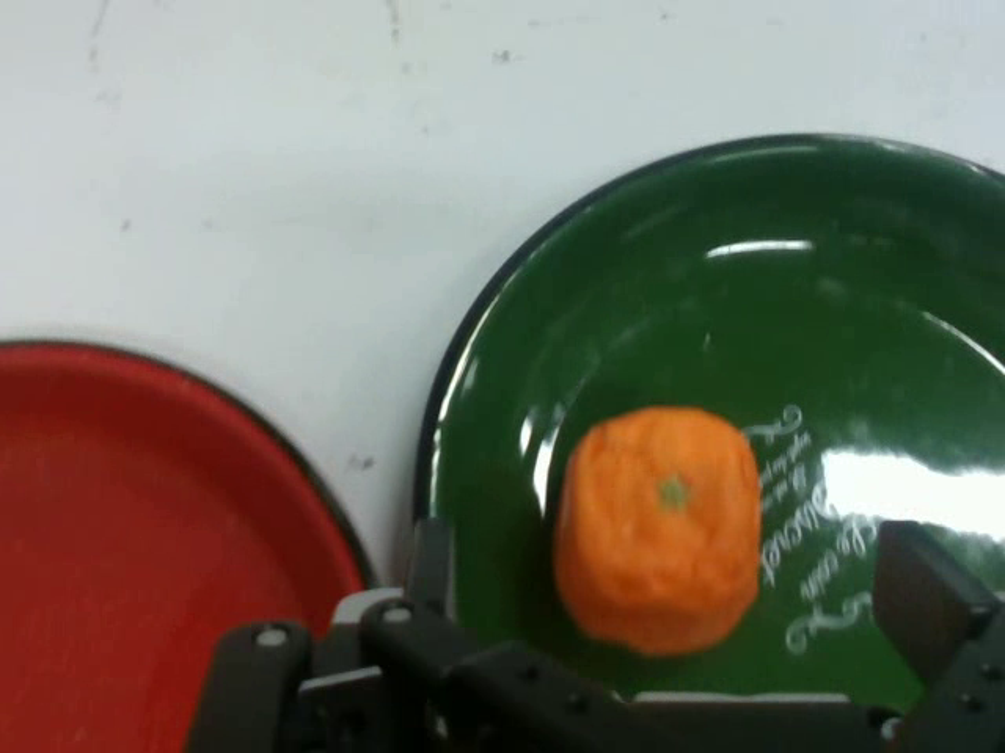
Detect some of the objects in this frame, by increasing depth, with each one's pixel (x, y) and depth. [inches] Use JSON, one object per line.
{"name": "red plate", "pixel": [148, 513], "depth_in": 11.2}
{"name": "green plate", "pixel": [837, 300], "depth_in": 11.6}

